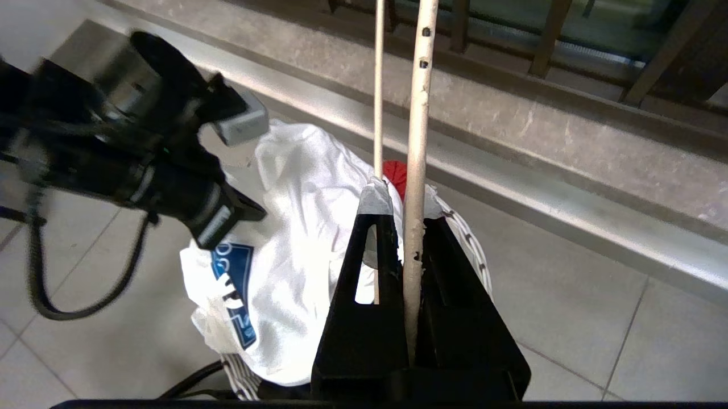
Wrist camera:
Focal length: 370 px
What's the distance between the spot at pixel [572, 271] and the spot at pixel [615, 140]? Use cm. No need to be exact. Answer in a sentence.
=> The distance is about 31 cm.
In this picture, how far from the camera is the spot at pixel [470, 144]? Use cm. No need to be exact. Tell me briefly.
=> 62 cm from the camera.
Estimate how far the spot at pixel [173, 274] lies from the spot at pixel [470, 144] in the physical scene. Use cm. No need to be exact. Tell me briefly.
=> 76 cm or so.
Need depth of the spot at pixel [660, 95] from the camera. Use cm. No need to be exact. Answer in a sentence.
=> The camera is 49 cm from the spot at pixel [660, 95].
What distance separates the spot at pixel [572, 271] from the camera? Use cm. No need to be exact. Tell me briefly.
=> 74 cm.
